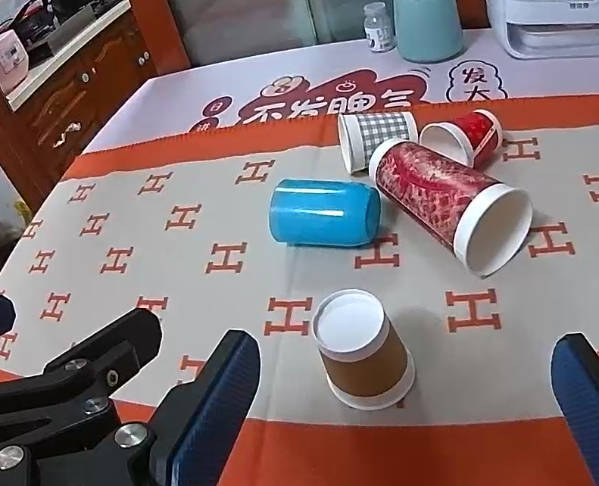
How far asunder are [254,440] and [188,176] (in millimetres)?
444

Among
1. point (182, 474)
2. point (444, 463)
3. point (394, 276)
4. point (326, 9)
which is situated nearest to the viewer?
point (182, 474)

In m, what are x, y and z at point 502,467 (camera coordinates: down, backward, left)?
(0.180, -0.311, -0.150)

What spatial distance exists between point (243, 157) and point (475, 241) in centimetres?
40.5

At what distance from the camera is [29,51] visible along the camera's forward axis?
5.510 feet

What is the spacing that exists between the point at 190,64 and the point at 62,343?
77.1 centimetres

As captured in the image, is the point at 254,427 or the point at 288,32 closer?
the point at 254,427

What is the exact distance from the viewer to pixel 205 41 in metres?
1.046

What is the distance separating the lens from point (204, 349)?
484 millimetres

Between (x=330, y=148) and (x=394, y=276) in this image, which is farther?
(x=330, y=148)

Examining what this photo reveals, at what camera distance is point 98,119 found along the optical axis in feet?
6.369

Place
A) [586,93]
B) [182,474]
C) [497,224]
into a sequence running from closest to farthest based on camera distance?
1. [182,474]
2. [497,224]
3. [586,93]

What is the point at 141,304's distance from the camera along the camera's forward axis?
1.827ft

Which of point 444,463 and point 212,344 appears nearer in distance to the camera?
point 444,463

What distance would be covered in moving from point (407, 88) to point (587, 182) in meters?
0.354

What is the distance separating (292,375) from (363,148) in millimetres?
282

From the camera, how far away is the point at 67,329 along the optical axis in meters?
0.567

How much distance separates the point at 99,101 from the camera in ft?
6.366

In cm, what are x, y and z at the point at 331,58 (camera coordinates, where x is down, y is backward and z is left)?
(-36.6, -87.7, -5.3)

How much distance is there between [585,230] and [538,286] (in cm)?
9.5

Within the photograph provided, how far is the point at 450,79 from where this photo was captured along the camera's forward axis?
0.709 m

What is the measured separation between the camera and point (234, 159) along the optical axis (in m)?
0.712

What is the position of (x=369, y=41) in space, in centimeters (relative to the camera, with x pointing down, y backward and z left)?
(-39.0, -83.5, -12.4)
